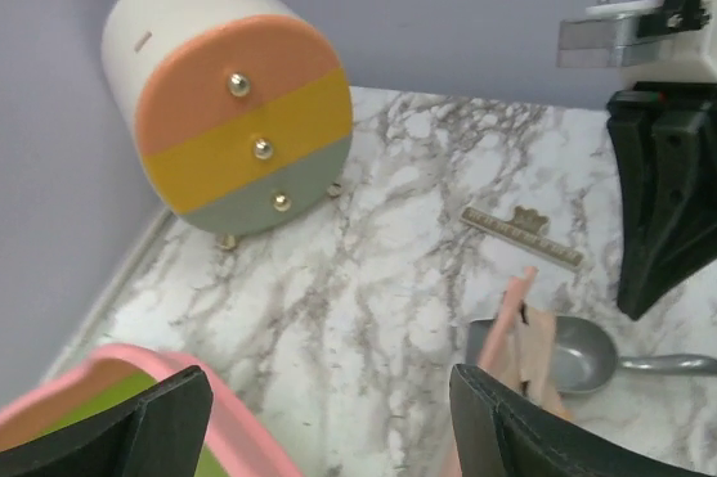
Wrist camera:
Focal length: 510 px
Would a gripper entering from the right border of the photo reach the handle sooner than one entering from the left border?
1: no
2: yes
2
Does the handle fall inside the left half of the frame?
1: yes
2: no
2
